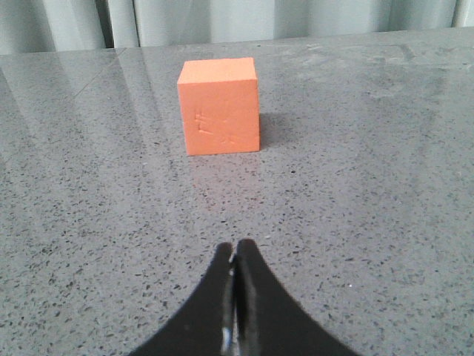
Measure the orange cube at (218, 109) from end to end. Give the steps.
Physical size ≈ 8.0 cm
Endpoints: (216, 60), (221, 153)
Size in pixels = √((221 − 216)² + (153 − 60)²) = 93 px
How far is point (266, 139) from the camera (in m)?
0.316
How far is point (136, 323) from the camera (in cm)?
16.9
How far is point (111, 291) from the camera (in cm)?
18.6
